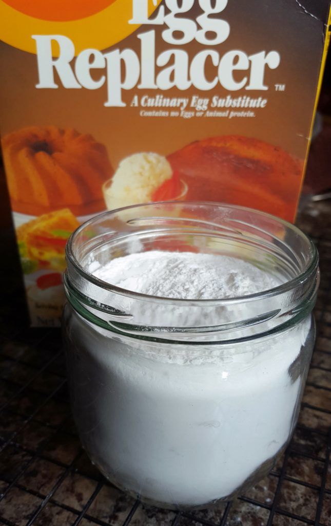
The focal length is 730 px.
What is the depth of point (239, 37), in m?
0.269
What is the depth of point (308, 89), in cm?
27.5
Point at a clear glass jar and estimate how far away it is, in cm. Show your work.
Position in the image: (188, 353)
Opposite edges: (171, 507), (206, 204)
Apparent span = √((206 - 171)² + (507 - 204)²) = 305 px
Real span ≈ 9.4 cm
Distance = focal length × real span / apparent span = 730 × 9.4 / 305 = 22.5 cm
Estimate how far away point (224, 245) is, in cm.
27.4
